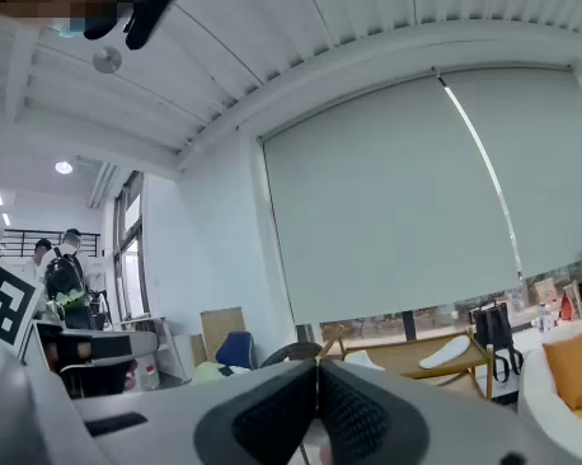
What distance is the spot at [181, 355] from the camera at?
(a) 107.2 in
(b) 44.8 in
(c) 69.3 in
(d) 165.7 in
c
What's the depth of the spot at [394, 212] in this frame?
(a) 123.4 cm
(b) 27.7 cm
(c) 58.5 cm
a
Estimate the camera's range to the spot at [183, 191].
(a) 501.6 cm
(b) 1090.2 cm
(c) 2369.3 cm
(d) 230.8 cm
d
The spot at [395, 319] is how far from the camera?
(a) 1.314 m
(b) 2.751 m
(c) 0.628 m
a
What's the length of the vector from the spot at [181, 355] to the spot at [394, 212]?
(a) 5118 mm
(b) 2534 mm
b
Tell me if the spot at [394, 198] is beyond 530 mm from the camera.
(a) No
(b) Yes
b
